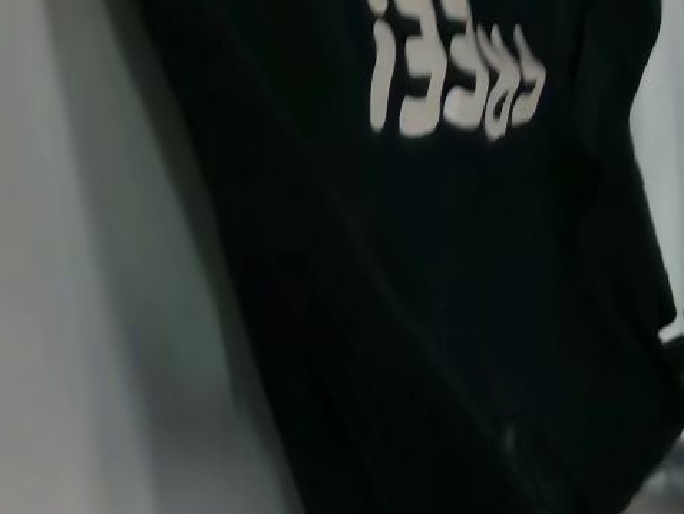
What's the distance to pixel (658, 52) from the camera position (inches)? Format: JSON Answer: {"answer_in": 30.0}
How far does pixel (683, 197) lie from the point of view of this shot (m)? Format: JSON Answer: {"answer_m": 0.845}
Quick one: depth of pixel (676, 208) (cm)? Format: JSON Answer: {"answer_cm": 81.1}
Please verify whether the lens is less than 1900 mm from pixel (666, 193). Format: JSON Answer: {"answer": true}
